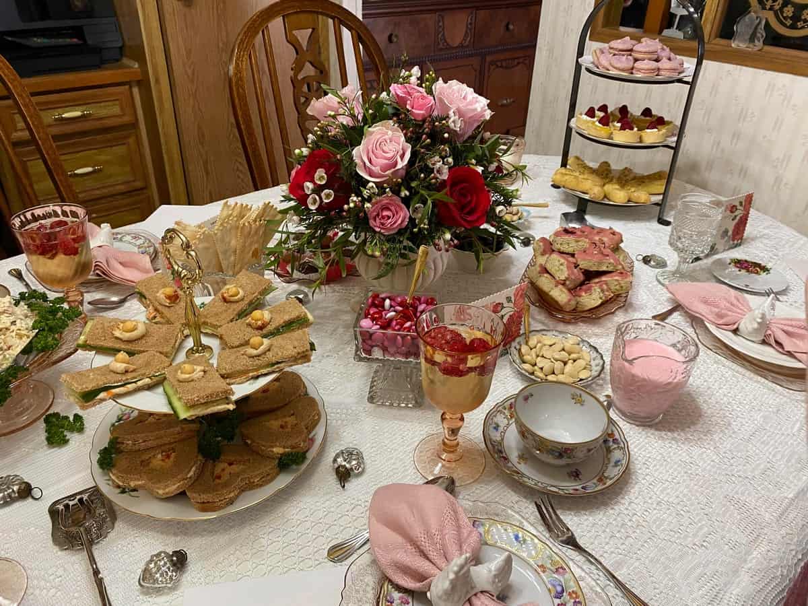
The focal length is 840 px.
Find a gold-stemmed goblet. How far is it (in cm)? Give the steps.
Position in the image: (456, 384)
Endpoints: (448, 474), (463, 304)
Apparent span = sqrt((463 - 448)^2 + (474 - 304)^2) = 171 px
Actual span ≈ 18.4 cm
Depth = focal length * actual span / apparent span = 840 * 18.4 / 171 = 90.4 cm
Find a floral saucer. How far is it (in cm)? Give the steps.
Position in the image: (552, 474)
Endpoints: (482, 437), (621, 474)
Apparent span = sqrt((621 - 482)^2 + (474 - 437)^2) = 144 px
Actual span ≈ 15.8 cm
Depth = focal length * actual span / apparent span = 840 * 15.8 / 144 = 92.2 cm
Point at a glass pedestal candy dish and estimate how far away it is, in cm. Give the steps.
Position in the image: (391, 346)
Endpoints: (388, 292), (395, 405)
Apparent span = sqrt((395 - 388)^2 + (405 - 292)^2) = 113 px
Actual span ≈ 13.6 cm
Depth = focal length * actual span / apparent span = 840 * 13.6 / 113 = 101.1 cm
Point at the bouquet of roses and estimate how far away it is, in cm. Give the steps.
Position in the image: (397, 178)
Endpoints: (283, 213), (509, 147)
Apparent span = sqrt((509 - 283)^2 + (213 - 147)^2) = 235 px
Actual span ≈ 30.0 cm
Depth = focal length * actual span / apparent span = 840 * 30.0 / 235 = 107.2 cm
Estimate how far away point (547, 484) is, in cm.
89.8
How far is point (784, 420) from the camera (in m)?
0.997
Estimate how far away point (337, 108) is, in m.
1.122
